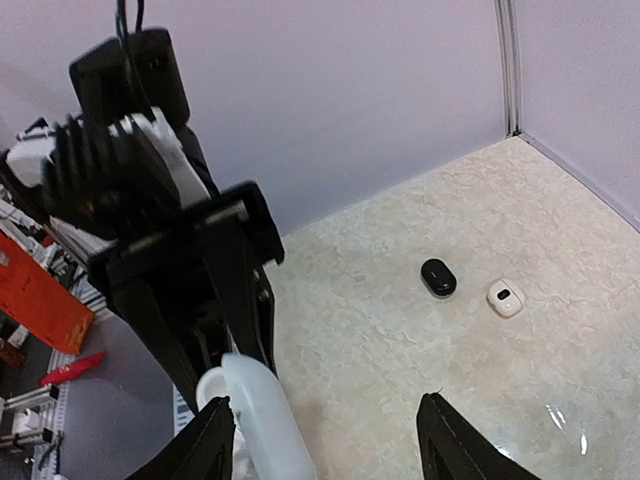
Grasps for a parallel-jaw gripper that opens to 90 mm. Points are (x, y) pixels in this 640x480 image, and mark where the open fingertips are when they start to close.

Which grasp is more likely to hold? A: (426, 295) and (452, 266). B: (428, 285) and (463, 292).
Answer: A

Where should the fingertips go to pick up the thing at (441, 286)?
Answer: [[422, 289], [454, 270]]

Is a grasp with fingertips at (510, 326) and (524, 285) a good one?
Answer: No

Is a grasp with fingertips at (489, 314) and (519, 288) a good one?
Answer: Yes

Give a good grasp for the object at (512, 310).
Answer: [[480, 300], [528, 298]]

